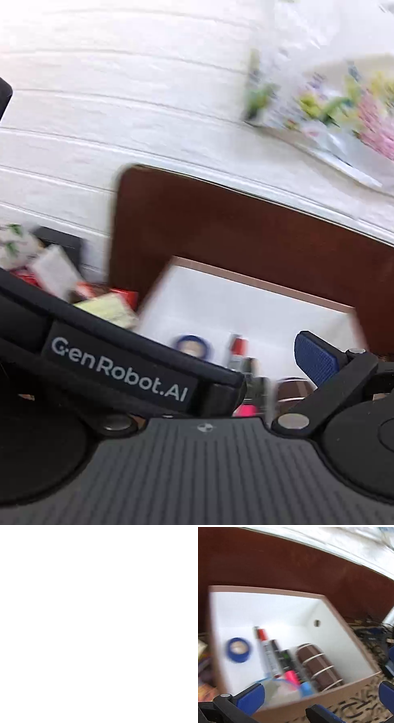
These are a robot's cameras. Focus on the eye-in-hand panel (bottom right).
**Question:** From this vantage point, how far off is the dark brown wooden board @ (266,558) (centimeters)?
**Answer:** 37.2cm

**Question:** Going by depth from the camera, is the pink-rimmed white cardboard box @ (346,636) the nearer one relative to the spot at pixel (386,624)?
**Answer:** yep

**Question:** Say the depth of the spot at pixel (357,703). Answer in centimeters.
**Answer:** 41.6cm

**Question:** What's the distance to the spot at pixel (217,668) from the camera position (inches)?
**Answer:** 10.0in

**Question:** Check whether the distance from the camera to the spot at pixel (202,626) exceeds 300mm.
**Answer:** yep

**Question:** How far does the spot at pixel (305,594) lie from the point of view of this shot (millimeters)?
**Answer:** 480mm

